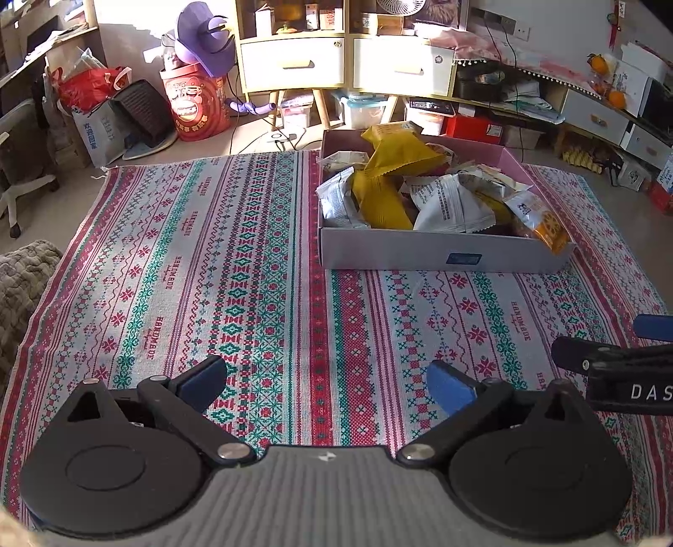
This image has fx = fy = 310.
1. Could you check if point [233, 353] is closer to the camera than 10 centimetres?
Nope
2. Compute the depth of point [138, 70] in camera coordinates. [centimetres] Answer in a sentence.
The distance between the lens and point [138, 70] is 102.2 centimetres.
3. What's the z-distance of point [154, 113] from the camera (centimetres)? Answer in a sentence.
The distance between the lens and point [154, 113] is 107.4 centimetres.
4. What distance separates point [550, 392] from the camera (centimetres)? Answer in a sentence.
The depth of point [550, 392] is 7.5 centimetres.
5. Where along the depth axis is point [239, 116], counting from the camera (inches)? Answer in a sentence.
In this image, the depth of point [239, 116] is roughly 47.5 inches.
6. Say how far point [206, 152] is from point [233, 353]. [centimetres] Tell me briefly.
Straight-line distance, point [206, 152] to point [233, 353]: 110.2 centimetres.
